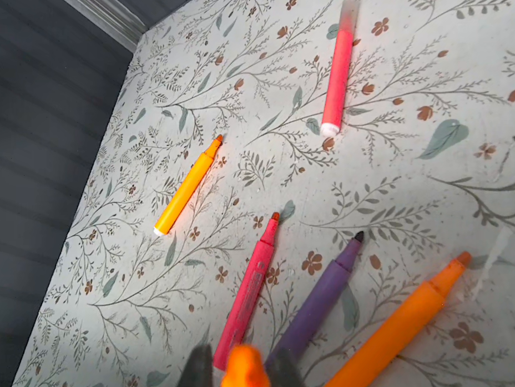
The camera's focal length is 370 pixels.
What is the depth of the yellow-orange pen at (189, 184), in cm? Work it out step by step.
Real size ~ 12.1 cm
Opposite edges: (157, 235), (220, 136)
Apparent size = sqrt((220 - 157)**2 + (235 - 136)**2) = 117 px
Distance = focal length * real size / apparent size = 370 * 12.1 / 117 = 38.3 cm
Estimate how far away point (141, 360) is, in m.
0.353
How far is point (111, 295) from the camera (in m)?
0.432
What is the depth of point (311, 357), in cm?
24.6
